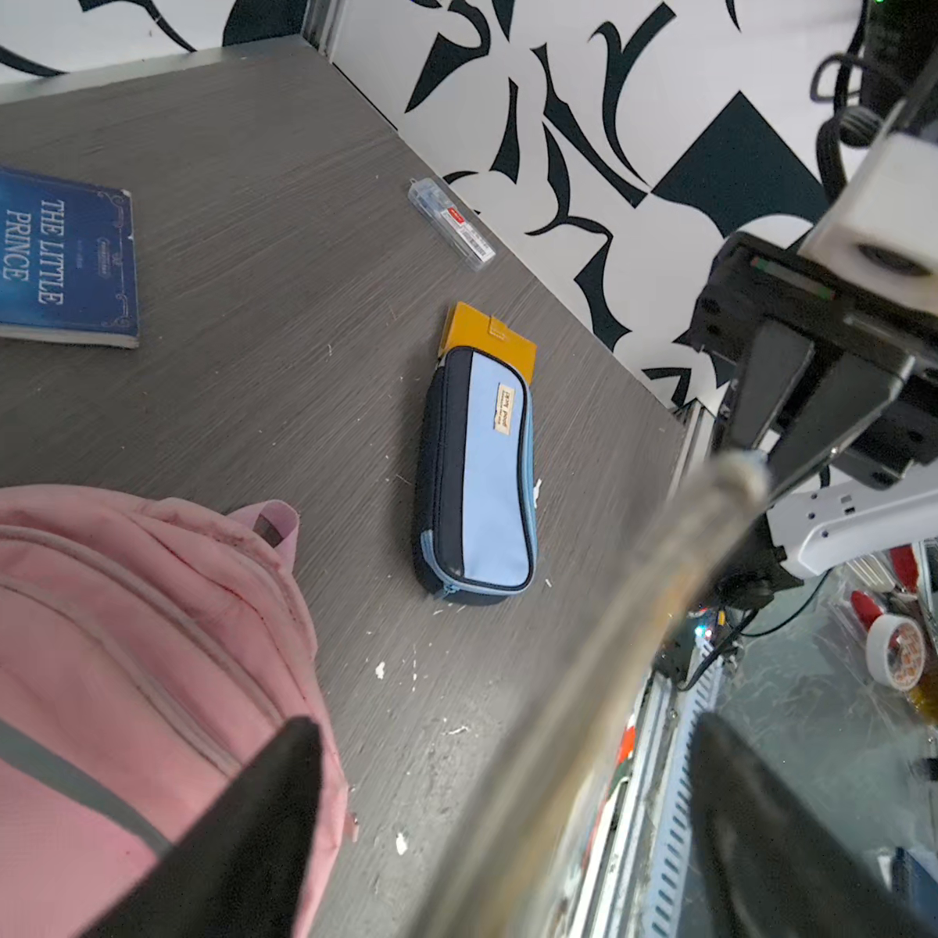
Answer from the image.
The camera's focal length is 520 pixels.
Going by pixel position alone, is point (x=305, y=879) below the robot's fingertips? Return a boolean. true
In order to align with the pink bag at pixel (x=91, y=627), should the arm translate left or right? left
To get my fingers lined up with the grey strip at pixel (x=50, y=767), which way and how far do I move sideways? 18.6 cm to the left
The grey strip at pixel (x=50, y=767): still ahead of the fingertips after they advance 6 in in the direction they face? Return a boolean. false
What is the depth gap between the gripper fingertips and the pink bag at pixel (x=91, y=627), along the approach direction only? 12.7 cm
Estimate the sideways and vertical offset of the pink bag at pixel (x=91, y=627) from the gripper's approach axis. 18.9 cm to the left / 9.3 cm down
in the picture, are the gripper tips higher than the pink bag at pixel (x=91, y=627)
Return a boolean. false
